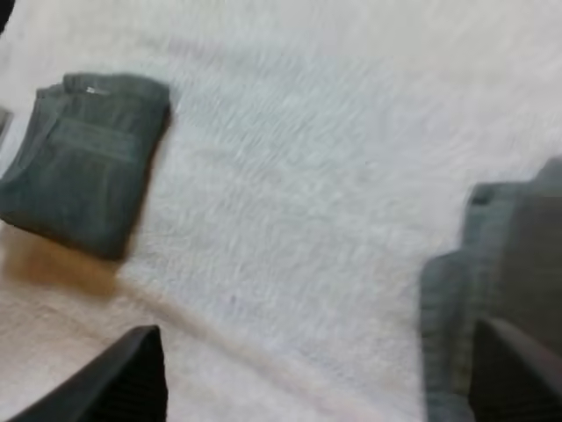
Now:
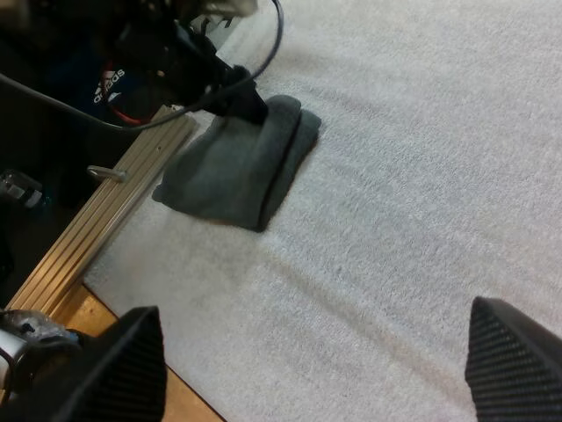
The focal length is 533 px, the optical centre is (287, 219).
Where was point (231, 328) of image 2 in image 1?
hidden
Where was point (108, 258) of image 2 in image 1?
out of view
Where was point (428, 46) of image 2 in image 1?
out of view
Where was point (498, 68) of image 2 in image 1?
out of view
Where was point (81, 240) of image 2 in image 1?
out of view
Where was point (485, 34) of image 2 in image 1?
out of view
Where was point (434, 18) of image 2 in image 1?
out of view
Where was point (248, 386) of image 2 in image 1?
out of view
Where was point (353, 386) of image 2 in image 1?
out of view
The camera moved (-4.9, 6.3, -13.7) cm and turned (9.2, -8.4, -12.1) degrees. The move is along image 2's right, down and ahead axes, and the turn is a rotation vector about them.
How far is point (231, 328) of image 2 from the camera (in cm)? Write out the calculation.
Match in image 1: hidden, so can't triangulate
Depth by eye: about 52.6 cm
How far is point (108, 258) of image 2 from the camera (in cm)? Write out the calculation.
Match in image 1: out of view, so can't triangulate
Depth by eye: about 66.2 cm
